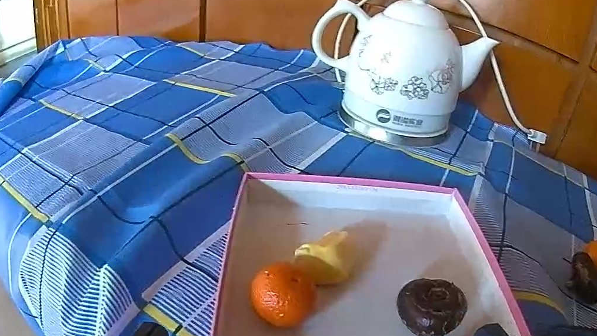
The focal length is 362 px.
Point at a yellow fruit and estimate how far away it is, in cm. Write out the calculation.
Location: (326, 257)
Edges: (317, 240), (337, 284)
Size in the image = sqrt((337 - 317)**2 + (284 - 240)**2) = 48 px
Physical size ~ 3.2 cm
Distance from the camera = focal length * physical size / size in the image = 362 * 3.2 / 48 = 24.1 cm
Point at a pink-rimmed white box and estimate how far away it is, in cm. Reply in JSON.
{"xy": [229, 256], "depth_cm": 22.6}
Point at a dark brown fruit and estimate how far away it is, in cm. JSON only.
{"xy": [430, 307], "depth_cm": 20.9}
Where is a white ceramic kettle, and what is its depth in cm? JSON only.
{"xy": [400, 67], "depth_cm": 37.6}
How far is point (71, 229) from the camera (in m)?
0.24
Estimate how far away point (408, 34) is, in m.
0.36
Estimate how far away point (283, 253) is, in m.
0.26
